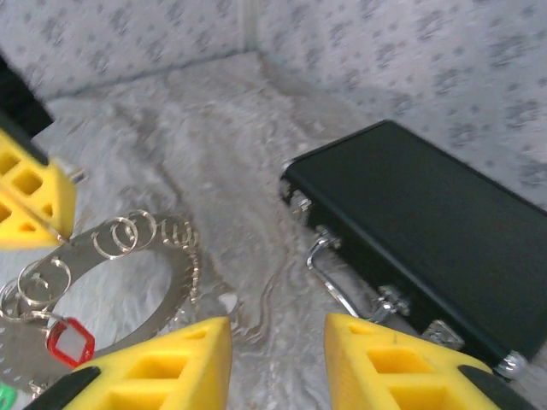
Operator: Before grasping the red key at pixel [70, 339], what lateral and vertical alignment move is needed in m?
Robot: left 0.122 meters, then down 0.083 meters
Operator: By how much should the gripper move forward to bring its tips level with the red key at pixel [70, 339] in m?
Robot: about 0.074 meters
